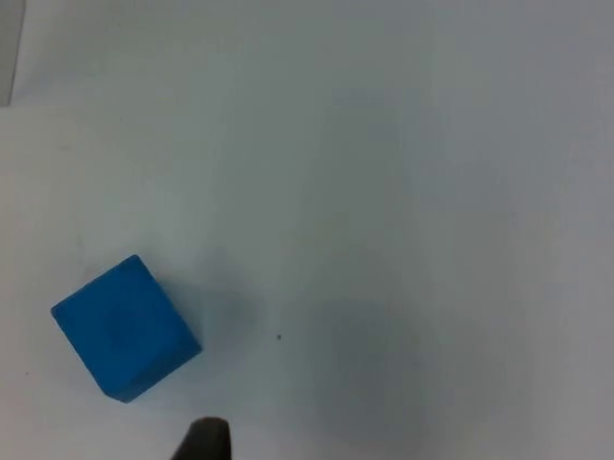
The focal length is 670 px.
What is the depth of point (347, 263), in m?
0.37
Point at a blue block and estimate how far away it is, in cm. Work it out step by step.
Pixel: (120, 322)
Endpoints: (93, 281), (159, 380)
Size in the image = √((159 − 93)² + (380 − 281)²) = 119 px
Actual size ≈ 6.1 cm
Distance from the camera = focal length × actual size ÷ size in the image = 670 × 6.1 ÷ 119 = 34.3 cm
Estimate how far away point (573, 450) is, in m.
0.34
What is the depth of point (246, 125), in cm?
39.4
